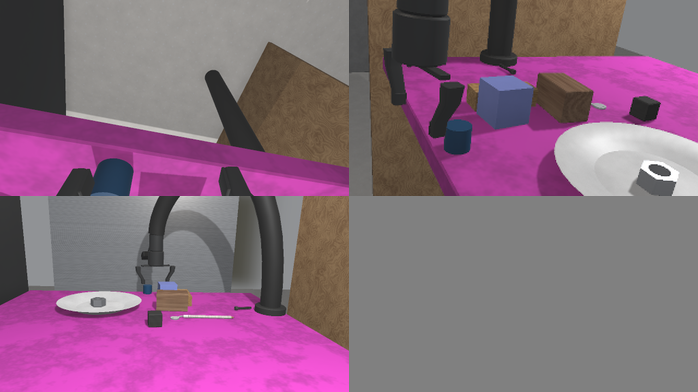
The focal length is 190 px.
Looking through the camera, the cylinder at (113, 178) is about 146 mm away.
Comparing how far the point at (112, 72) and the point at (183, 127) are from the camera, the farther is the point at (183, 127).
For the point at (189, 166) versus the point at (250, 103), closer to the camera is the point at (189, 166).
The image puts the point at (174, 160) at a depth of 165 mm.
